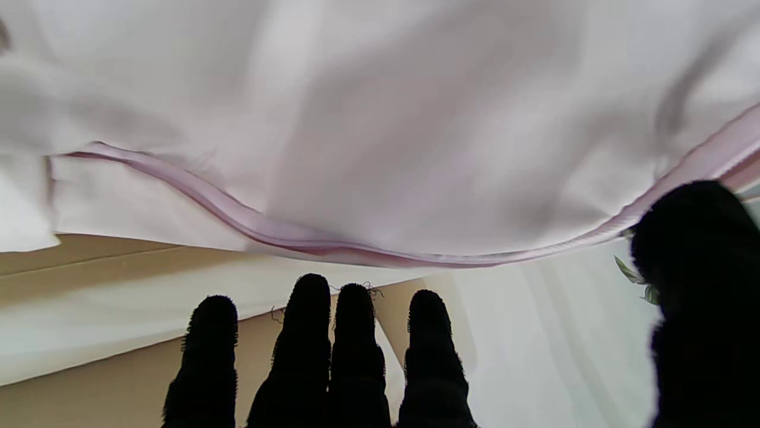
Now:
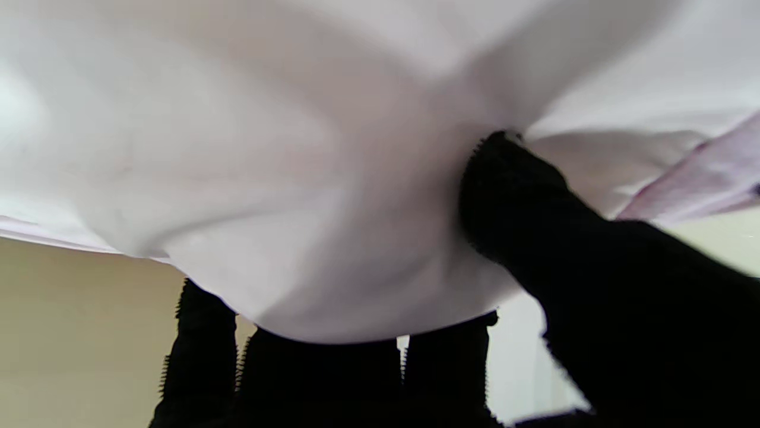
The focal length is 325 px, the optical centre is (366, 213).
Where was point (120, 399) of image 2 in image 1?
out of view
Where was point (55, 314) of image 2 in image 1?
out of view
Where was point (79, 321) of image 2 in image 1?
out of view
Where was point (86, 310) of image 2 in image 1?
out of view
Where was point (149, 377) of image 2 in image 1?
out of view
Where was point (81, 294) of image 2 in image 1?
out of view
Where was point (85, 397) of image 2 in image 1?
out of view
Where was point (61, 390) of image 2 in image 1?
out of view
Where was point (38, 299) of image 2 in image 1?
out of view
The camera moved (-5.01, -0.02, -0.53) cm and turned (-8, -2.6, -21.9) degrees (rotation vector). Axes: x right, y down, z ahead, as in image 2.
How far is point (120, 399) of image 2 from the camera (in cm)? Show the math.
Match in image 1: out of view, so can't triangulate
Depth ≈ 23.0 cm
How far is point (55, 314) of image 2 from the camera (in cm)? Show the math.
Match in image 1: out of view, so can't triangulate
Depth ≈ 21.6 cm
